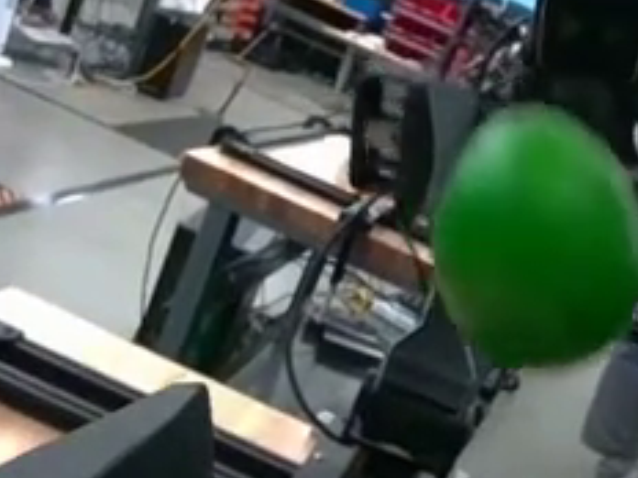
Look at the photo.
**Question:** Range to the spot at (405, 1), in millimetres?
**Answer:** Around 5421 millimetres.

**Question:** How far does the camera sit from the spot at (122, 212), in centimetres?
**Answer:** Around 403.8 centimetres.

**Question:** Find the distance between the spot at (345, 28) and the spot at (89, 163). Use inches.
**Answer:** Around 75.4 inches.

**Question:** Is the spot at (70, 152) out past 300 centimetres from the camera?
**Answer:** Yes.

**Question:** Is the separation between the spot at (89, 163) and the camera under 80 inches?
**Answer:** No.

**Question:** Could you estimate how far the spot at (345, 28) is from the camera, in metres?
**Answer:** Around 5.608 metres.

